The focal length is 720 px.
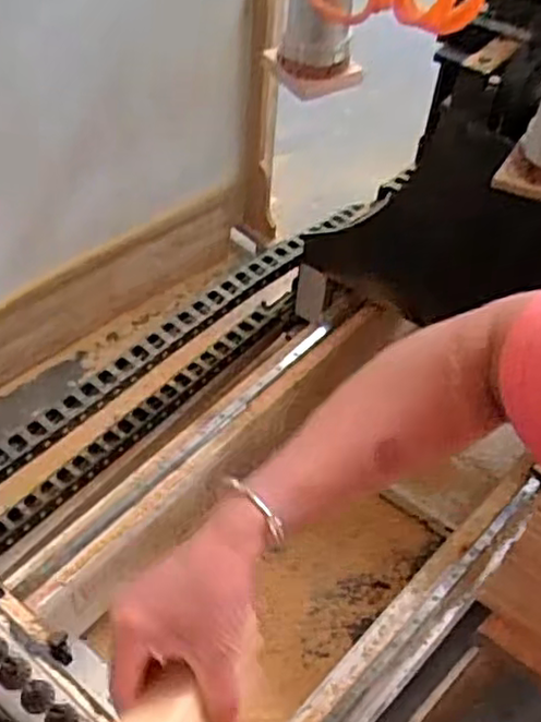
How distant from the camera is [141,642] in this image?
380 millimetres

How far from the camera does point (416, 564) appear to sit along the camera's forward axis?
158.4 centimetres

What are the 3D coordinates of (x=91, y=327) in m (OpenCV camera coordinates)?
(-0.500, -0.077, 2.013)

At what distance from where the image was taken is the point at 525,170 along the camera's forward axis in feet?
2.598

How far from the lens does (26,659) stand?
60.6 cm

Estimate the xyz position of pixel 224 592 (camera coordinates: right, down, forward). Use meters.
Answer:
(-0.026, 0.128, 0.380)

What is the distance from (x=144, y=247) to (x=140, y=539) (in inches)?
36.34

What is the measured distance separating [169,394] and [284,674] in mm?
699

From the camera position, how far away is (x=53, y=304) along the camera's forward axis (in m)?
1.908

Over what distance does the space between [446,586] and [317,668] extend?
35.6 centimetres

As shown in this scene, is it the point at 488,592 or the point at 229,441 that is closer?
the point at 488,592

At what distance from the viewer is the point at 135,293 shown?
206.9 cm

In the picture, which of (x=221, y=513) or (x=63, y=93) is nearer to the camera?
(x=221, y=513)

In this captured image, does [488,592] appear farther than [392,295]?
No

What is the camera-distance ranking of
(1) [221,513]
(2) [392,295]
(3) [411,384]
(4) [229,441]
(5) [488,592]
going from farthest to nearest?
(2) [392,295] → (4) [229,441] → (5) [488,592] → (3) [411,384] → (1) [221,513]

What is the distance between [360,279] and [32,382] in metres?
0.883

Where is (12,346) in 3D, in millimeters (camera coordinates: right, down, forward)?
(-674, -29, 1867)

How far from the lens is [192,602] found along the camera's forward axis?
0.381 m

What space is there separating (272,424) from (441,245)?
0.548 meters

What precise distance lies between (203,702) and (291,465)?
5.81 inches

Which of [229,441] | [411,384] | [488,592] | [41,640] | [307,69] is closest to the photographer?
[411,384]

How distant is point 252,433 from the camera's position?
1.530 metres

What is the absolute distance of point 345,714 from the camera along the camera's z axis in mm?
1095
